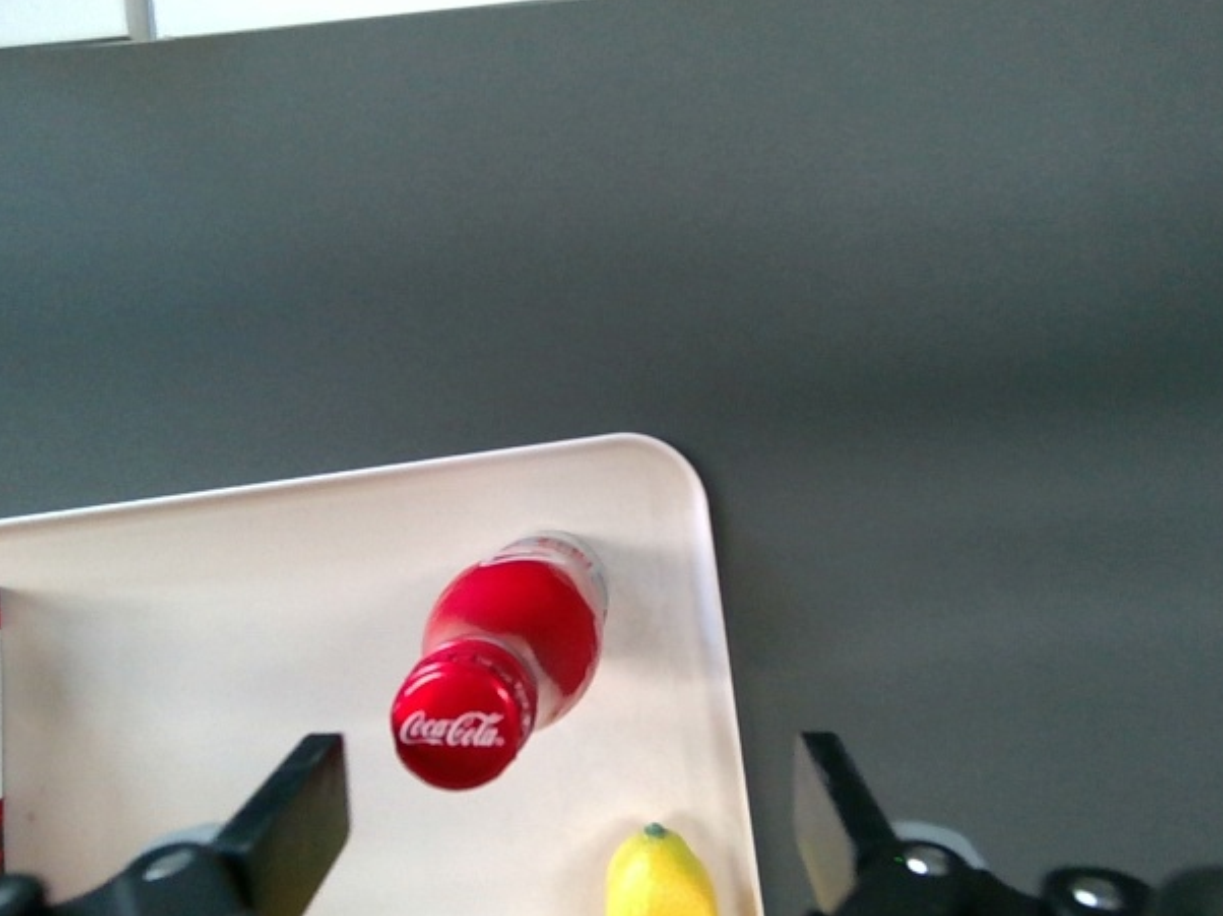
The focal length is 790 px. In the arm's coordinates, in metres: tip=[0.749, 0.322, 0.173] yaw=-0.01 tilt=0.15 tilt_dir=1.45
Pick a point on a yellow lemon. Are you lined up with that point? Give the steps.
Yellow lemon: pixel (659, 902)
Where the gripper would land: (573, 692)
Error right in the picture ≈ 0.027 m
Error up in the picture ≈ -0.106 m
Picture right, in the arm's axes = (cos(yaw), sin(yaw)) = (cos(-0.01), sin(-0.01)) = (1.000, -0.010)
Picture up, in the arm's axes = (-sin(yaw), cos(yaw)) = (0.010, 1.000)
Move = error right × picture right + error up × picture up = 0.027 × (1.000, -0.010) + (-0.106) × (0.010, 1.000) = (0.026, -0.106) m
New position = tip + move = (0.749, 0.322) + (0.026, -0.106) = (0.775, 0.216) m
Length of the move = √(0.026² + (-0.106)²) = 0.109 m
Lined up (within 0.02 m)? 0.109 ≥ 0.02, so no
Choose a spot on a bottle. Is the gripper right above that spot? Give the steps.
Bottle: pixel (498, 675)
Where the gripper would land: (573, 692)
Error right in the picture ≈ -0.012 m
Error up in the picture ≈ 0.015 m
Picture right, in the arm's axes = (cos(yaw), sin(yaw)) = (cos(-0.01), sin(-0.01)) = (1.000, -0.010)
Picture up, in the arm's axes = (-sin(yaw), cos(yaw)) = (0.010, 1.000)
Move = error right × picture right + error up × picture up = -0.012 × (1.000, -0.010) + 0.015 × (0.010, 1.000) = (-0.012, 0.015) m
New position = tip + move = (0.749, 0.322) + (-0.012, 0.015) = (0.737, 0.337) m
Length of the move = √((-0.012)² + 0.015²) = 0.019 m
Lined up (within 0.02 m)? 0.019 < 0.02, so yes
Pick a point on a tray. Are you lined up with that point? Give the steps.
Tray: pixel (200, 604)
Where the gripper would land: (573, 692)
Error right in the picture ≈ -0.167 m
Error up in the picture ≈ 0.006 m
Picture right, in the arm's axes = (cos(yaw), sin(yaw)) = (cos(-0.01), sin(-0.01)) = (1.000, -0.010)
Picture up, in the arm's axes = (-sin(yaw), cos(yaw)) = (0.010, 1.000)
Move = error right × picture right + error up × picture up = -0.167 × (1.000, -0.010) + 0.006 × (0.010, 1.000) = (-0.167, 0.008) m
New position = tip + move = (0.749, 0.322) + (-0.167, 0.008) = (0.582, 0.330) m
Length of the move = √((-0.167)² + 0.008²) = 0.167 m
Lined up (within 0.02 m)? 0.167 ≥ 0.02, so no
